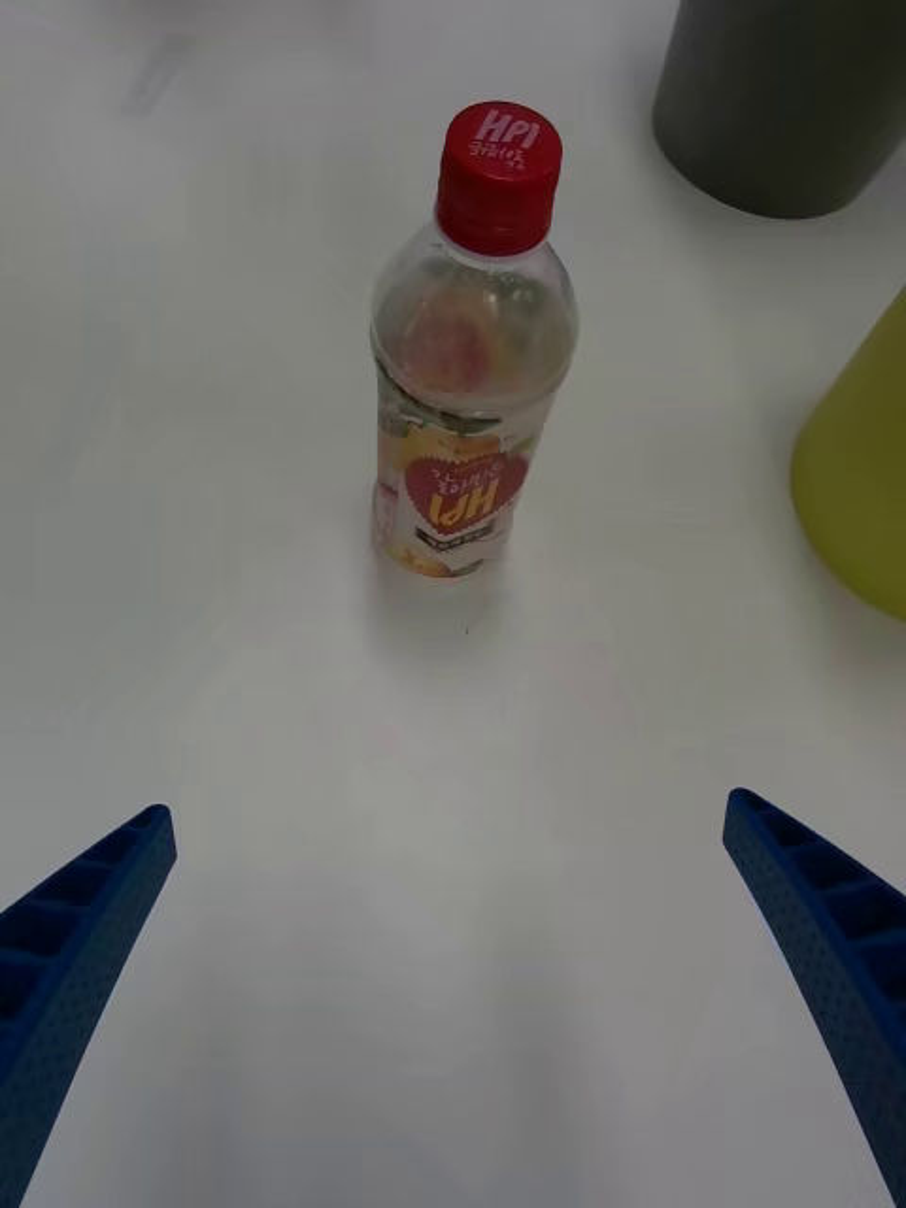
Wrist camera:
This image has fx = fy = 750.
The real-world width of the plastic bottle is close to 64 mm.
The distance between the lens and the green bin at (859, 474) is 346 mm.
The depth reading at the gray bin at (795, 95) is 403 mm.
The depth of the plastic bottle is 220 mm.
